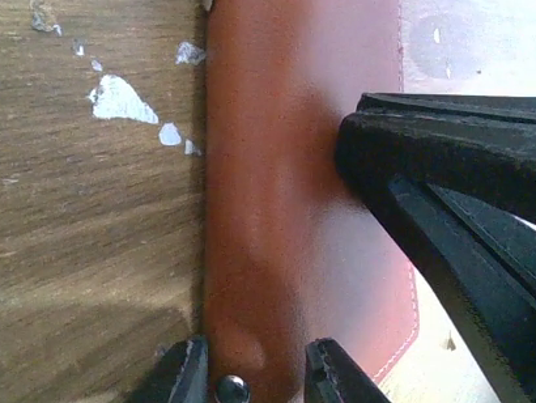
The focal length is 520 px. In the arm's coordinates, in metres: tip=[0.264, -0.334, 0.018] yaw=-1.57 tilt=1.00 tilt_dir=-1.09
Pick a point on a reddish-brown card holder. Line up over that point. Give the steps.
Reddish-brown card holder: pixel (302, 267)
Spot straight below the gripper: (254, 372)
Offset right in the image ≈ 0.010 m
Offset up in the image ≈ 0.018 m
Image right, in the arm's axes = (cos(yaw), sin(yaw)) = (cos(-1.57), sin(-1.57)) = (0.001, -1.000)
Image up, in the arm's axes = (-sin(yaw), cos(yaw)) = (1.000, 0.001)
Move = offset right × image right + offset up × image up = 0.010 × (0.001, -1.000) + 0.018 × (1.000, 0.001) = (0.018, -0.010) m
Goal = tip + move = (0.264, -0.334) + (0.018, -0.010) = (0.282, -0.344) m
Length of the move = √(0.018² + (-0.010)²) = 0.021 m
Already lined up (within 0.02 m)? 0.021 ≥ 0.02, so no
